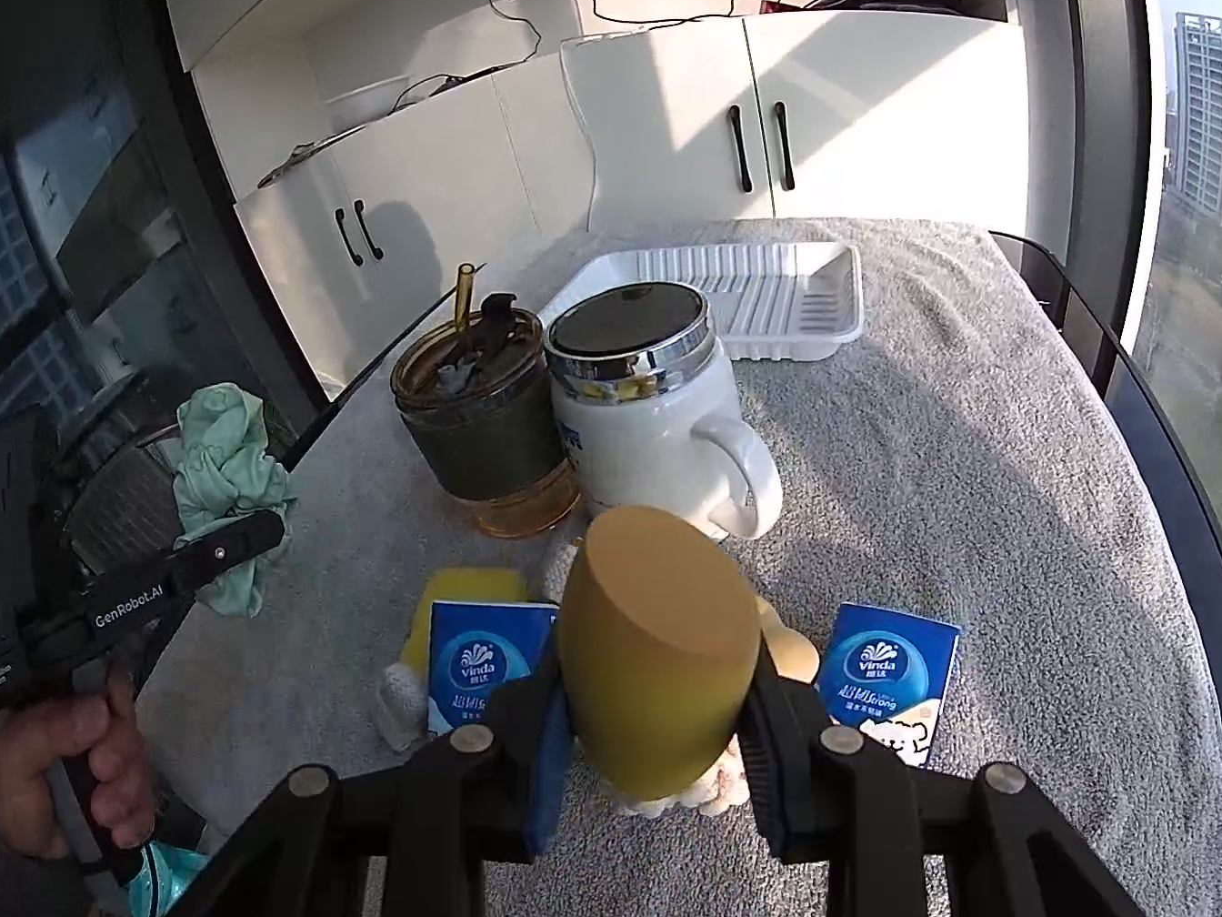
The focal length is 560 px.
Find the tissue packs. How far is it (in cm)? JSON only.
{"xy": [888, 673], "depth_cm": 19.2}
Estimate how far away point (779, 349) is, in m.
0.388
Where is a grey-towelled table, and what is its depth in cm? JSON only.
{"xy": [970, 446], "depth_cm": 30.3}
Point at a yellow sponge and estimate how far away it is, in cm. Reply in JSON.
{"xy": [656, 646], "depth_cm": 8.4}
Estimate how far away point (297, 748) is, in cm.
24.0
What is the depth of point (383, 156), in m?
0.777
